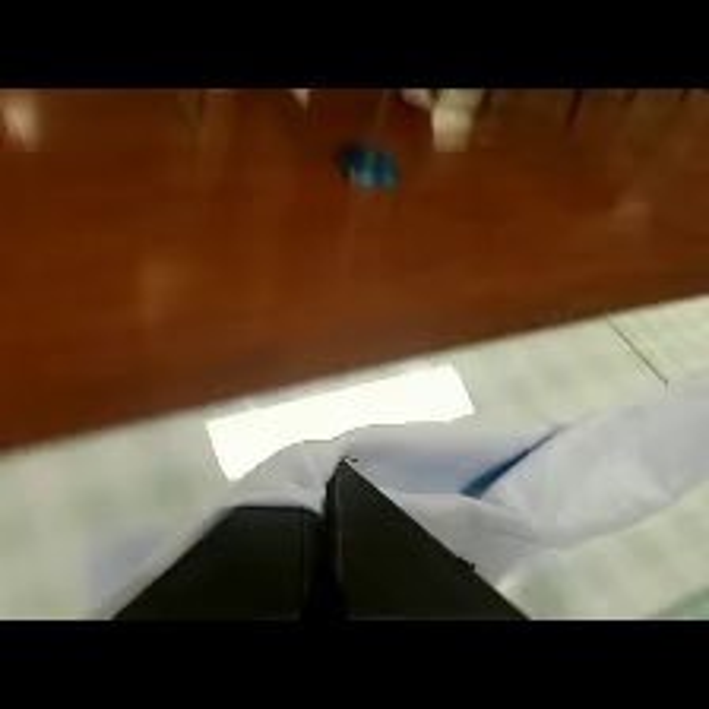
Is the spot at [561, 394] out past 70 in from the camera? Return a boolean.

false

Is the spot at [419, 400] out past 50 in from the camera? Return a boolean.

false

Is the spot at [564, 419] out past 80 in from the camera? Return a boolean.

false

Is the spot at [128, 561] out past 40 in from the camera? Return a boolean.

false

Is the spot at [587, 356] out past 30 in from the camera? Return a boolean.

true

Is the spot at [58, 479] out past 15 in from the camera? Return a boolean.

true

